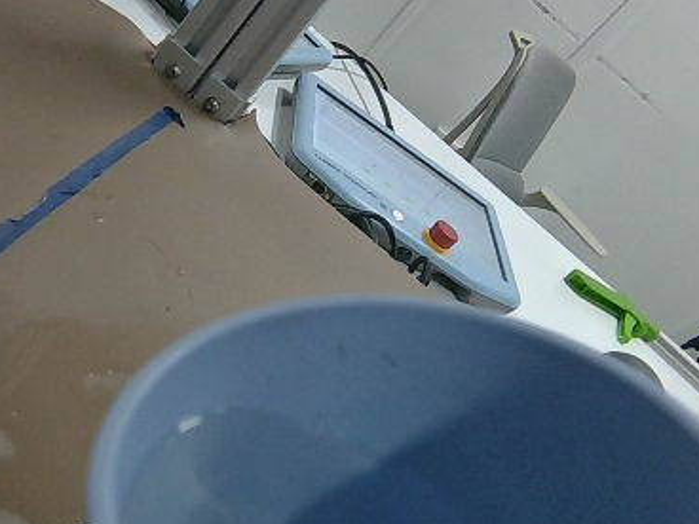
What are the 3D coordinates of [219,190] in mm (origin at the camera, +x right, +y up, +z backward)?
(-76, 42, -507)

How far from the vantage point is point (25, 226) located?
372mm

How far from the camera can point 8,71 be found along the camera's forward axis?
44.4cm

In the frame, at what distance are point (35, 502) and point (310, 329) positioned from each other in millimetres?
147

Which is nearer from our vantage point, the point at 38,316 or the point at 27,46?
the point at 38,316

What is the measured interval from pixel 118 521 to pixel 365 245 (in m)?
0.439

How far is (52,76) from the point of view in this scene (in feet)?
1.536

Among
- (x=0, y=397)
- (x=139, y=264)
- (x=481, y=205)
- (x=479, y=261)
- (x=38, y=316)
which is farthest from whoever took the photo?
(x=481, y=205)

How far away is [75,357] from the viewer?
1.116 ft

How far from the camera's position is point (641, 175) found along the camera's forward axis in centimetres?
249.7

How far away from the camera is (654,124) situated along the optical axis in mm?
2430

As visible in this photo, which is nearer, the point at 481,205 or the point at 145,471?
the point at 145,471

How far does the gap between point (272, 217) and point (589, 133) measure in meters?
2.093

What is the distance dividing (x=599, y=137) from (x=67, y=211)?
7.385 ft

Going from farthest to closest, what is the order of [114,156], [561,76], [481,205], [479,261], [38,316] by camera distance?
[561,76] > [481,205] > [479,261] > [114,156] > [38,316]

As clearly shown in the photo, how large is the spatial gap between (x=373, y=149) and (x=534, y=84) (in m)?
0.794

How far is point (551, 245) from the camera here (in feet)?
4.170

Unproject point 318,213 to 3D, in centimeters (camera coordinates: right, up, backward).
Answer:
(-2.1, 3.2, -57.8)

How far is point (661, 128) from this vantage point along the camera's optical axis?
7.981 feet

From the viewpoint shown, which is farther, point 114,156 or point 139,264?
point 114,156

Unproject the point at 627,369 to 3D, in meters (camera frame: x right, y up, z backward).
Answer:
(0.057, -0.022, -0.187)

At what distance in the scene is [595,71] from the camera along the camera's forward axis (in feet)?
7.867

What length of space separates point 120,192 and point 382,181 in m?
0.499
